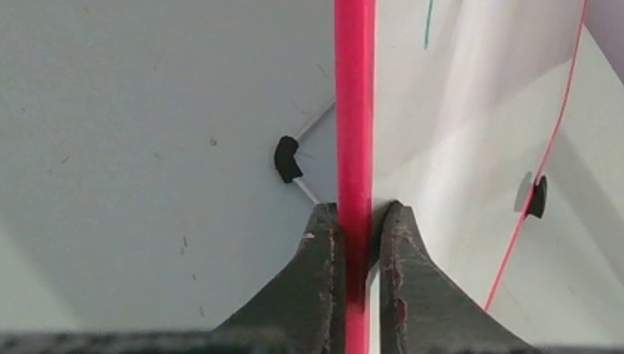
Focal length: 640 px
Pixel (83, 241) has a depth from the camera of 27 cm.
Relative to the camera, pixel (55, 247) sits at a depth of 26 cm.
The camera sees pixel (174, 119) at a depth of 32 cm.
